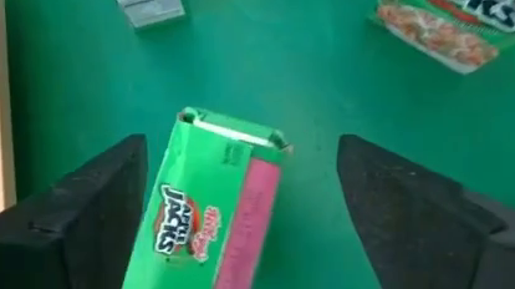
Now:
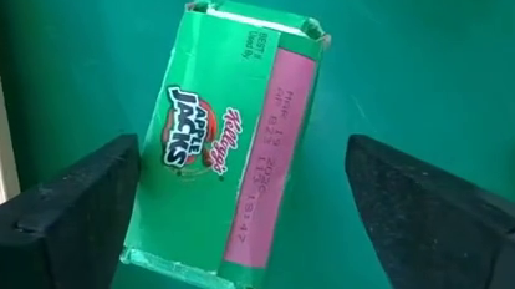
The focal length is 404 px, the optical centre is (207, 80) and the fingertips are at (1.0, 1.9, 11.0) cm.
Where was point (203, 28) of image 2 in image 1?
[190, 137]
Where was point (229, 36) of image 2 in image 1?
[211, 147]
